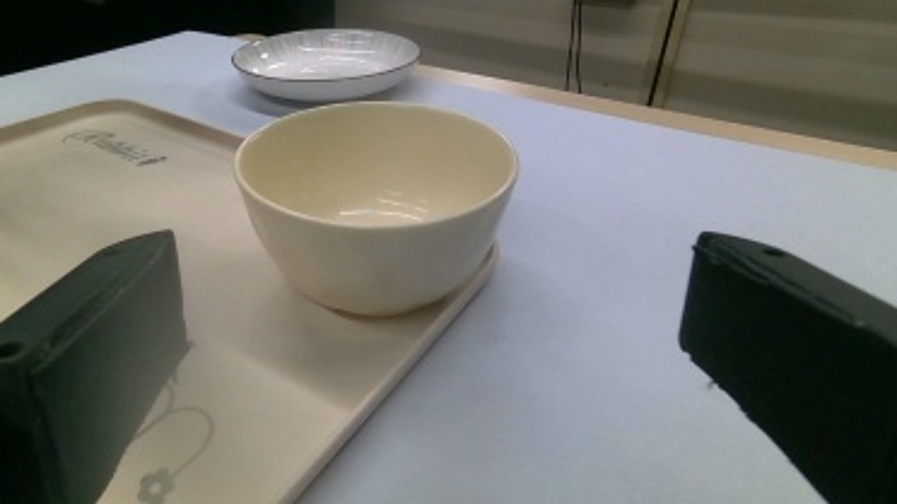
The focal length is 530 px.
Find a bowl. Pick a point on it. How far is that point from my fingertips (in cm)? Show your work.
Where the fingertips would meet: at (426, 254), depth ≈ 11.2 cm
Bowl: at (377, 179), depth ≈ 29.5 cm
Ahead = object depth - fingertip depth = 29.5 - 11.2 = 18.3 cm
Right of the fingertips ≈ -1.3 cm
Down from the fingertips ≈ -2.9 cm
Straight-line distance = sqrt(ahead^2 + right^2 + down^2) = sqrt(18.3^2 + (-1.3)^2 + (-2.9)^2) = 18.6 cm
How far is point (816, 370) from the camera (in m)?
0.066
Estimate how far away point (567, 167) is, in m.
0.354
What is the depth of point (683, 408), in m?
0.192
